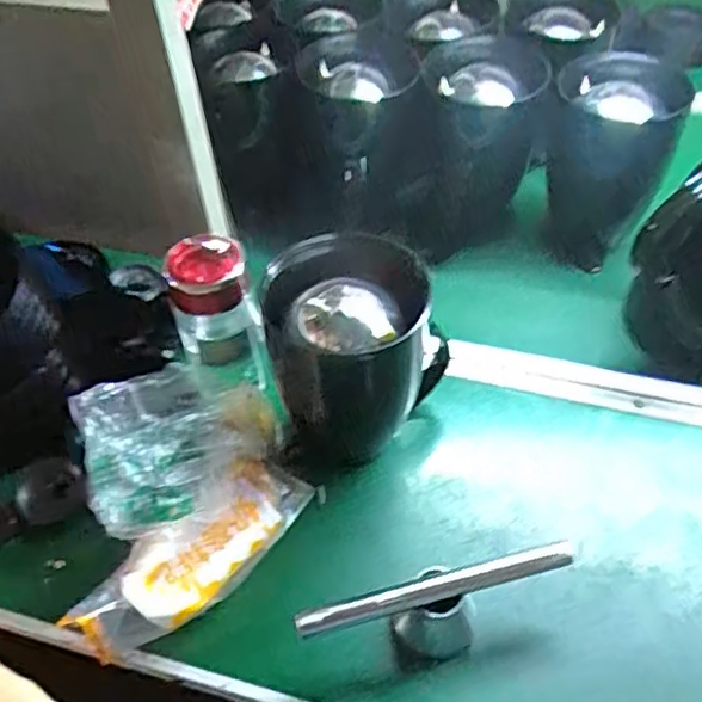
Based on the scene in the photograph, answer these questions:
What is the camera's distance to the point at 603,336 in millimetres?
791

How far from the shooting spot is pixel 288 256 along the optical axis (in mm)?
582

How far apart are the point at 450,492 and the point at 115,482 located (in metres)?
0.285

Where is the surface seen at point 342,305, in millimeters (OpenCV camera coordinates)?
(-7, -35, 559)

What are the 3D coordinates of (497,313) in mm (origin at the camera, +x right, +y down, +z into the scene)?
(164, -42, 819)

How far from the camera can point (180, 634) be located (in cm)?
56.5

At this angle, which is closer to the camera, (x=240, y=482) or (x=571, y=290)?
(x=240, y=482)

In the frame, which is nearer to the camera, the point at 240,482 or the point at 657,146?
the point at 240,482

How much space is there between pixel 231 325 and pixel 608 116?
0.459m

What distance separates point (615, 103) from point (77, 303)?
603mm

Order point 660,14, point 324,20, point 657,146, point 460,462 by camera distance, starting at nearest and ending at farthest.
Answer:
point 460,462, point 657,146, point 324,20, point 660,14

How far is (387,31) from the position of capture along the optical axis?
93.5cm

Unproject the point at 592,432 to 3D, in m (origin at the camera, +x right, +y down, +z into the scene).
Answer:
(0.227, 0.077, 0.687)

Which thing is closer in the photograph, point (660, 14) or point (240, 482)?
point (240, 482)

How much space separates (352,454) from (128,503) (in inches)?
7.72

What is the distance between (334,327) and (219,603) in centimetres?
23.4

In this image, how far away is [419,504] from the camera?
2.080ft

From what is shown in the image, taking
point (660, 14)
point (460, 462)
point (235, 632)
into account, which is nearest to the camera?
point (235, 632)

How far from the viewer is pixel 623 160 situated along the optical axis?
79.3 cm

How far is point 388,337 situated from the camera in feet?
1.779

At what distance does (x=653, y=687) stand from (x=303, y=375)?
35.0 centimetres

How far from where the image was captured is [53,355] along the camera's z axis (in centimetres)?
65.9

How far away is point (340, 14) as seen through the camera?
97.7 centimetres
